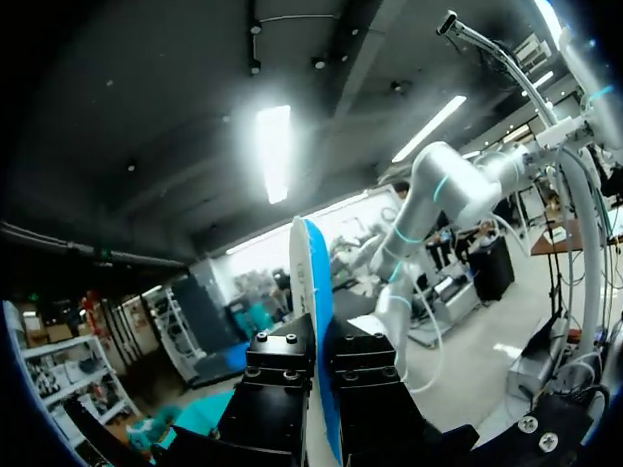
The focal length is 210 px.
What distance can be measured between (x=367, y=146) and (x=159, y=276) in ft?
19.135

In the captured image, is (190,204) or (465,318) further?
(190,204)

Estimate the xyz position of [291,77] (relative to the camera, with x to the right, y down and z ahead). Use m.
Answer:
(-0.248, -1.791, 1.938)

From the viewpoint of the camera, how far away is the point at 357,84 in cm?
215.4

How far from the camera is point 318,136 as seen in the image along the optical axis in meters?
3.250

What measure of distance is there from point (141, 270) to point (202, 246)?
72.29 inches

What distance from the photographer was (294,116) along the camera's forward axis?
261.7 centimetres

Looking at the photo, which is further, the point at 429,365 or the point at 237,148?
the point at 237,148

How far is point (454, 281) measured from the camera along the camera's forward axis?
1.661m

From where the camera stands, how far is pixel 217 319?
4.993 ft

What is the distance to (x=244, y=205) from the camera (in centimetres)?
460.4

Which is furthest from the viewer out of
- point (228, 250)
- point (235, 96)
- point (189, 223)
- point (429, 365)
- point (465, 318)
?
point (228, 250)

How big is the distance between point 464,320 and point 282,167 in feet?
9.030

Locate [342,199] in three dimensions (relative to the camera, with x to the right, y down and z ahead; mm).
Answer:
(779, -861, 5266)

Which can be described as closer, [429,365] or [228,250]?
[429,365]

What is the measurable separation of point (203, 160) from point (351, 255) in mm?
2484

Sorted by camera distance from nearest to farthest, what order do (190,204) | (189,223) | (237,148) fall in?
(237,148) < (190,204) < (189,223)

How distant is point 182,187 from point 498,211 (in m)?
5.546

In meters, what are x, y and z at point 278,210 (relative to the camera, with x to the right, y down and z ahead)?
(-0.837, -0.585, 5.319)

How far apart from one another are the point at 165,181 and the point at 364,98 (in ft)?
10.447

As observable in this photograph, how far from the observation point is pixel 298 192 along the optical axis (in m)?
5.146

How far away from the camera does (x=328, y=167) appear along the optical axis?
439.2cm

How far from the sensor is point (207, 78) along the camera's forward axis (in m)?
1.470
